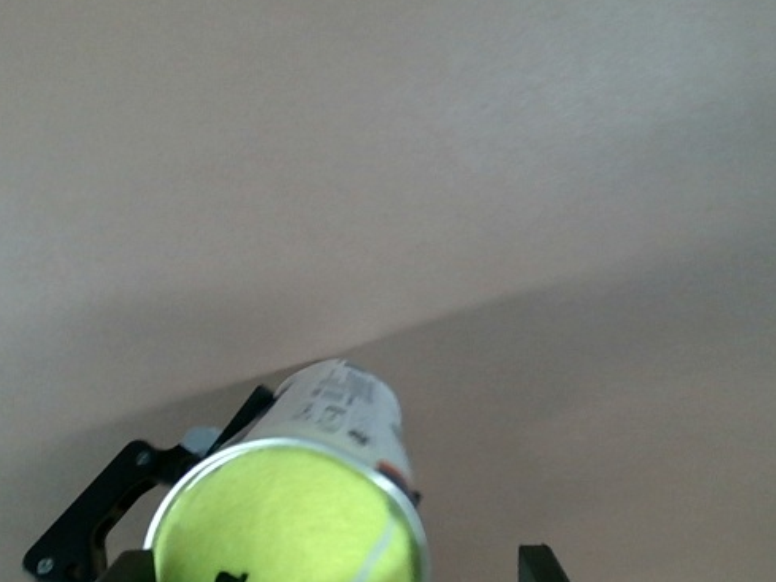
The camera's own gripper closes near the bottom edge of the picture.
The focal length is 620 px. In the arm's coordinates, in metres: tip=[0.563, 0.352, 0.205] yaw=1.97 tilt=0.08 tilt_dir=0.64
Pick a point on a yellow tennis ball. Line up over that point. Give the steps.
Yellow tennis ball: at (289, 578)
Going straight down, the gripper lands at: (339, 557)
Gap right in the image ≈ -0.011 m
Gap up in the image ≈ 0.007 m, after correcting for the viewing angle (in raw pixels, the point is below the landing spot)
Image right, in the arm's axes = (cos(yaw), sin(yaw)) = (cos(1.97), sin(1.97)) = (-0.389, 0.921)
Image up, in the arm's axes = (-sin(yaw), cos(yaw)) = (-0.921, -0.389)
Move = gap right × image right + gap up × image up = -0.011 × (-0.389, 0.921) + 0.007 × (-0.921, -0.389) = (-0.002, -0.013) m
Goal = tip + move = (0.563, 0.352) + (-0.002, -0.013) = (0.561, 0.339) m
Distance to move = √((-0.002)² + (-0.013)²) = 0.013 m
Lined up before moving (within 0.02 m)? 0.013 < 0.02, so yes
